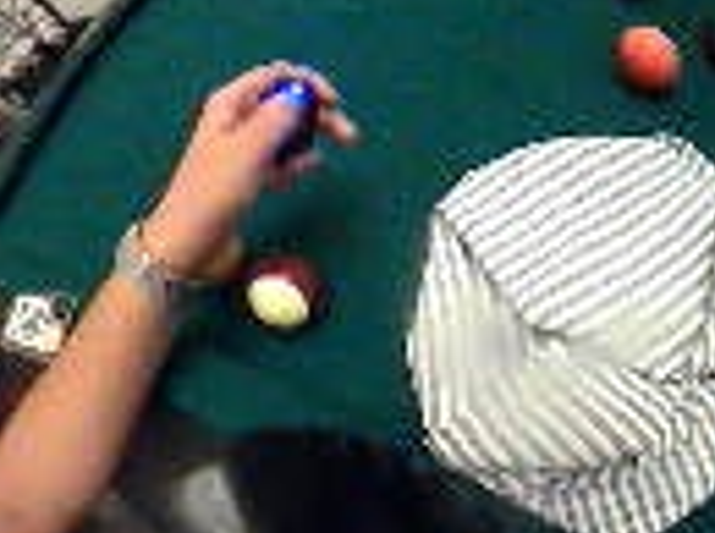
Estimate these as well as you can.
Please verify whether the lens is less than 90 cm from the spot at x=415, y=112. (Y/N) Y
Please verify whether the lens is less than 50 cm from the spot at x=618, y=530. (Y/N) Y
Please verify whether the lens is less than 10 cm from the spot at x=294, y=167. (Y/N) N
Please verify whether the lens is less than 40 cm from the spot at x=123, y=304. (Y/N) Y
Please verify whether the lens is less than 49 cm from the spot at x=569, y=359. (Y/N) Y
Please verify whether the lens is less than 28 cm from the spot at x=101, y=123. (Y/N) N
